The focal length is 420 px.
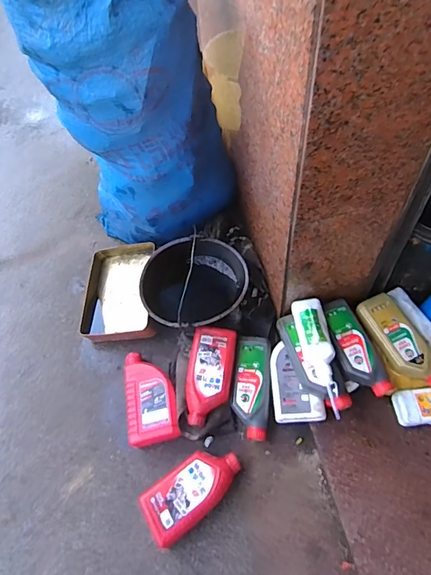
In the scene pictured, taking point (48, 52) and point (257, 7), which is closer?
point (257, 7)

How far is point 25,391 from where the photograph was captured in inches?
47.88

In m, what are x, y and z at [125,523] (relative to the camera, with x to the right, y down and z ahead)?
(-0.197, 0.494, 1.062)

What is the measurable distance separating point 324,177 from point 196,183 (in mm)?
534

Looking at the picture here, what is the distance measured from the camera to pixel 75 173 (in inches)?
62.93

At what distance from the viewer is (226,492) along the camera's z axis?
106.6 cm

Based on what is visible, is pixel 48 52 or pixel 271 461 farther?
pixel 271 461

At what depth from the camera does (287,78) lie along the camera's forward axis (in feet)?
1.843

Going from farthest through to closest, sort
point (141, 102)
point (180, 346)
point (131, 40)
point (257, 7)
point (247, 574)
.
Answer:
point (180, 346)
point (247, 574)
point (141, 102)
point (131, 40)
point (257, 7)

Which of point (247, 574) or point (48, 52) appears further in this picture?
point (247, 574)

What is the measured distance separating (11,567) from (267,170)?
999 mm

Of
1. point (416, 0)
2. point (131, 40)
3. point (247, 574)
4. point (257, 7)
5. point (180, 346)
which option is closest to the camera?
point (416, 0)

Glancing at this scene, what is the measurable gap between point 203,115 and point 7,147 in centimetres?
113.0

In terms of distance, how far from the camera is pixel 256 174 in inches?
37.45

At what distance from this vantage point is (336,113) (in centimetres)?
55.3

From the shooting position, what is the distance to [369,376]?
1.026 metres

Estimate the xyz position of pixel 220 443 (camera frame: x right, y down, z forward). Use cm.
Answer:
(1.3, 35.0, 111.7)

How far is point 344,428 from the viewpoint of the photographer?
42.87 inches

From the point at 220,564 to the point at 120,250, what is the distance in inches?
32.49

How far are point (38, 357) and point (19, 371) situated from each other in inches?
2.30

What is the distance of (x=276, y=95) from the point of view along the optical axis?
0.638m

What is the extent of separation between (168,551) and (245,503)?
188 mm

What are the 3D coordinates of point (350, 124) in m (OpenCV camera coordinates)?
(0.200, -0.245, 0.578)
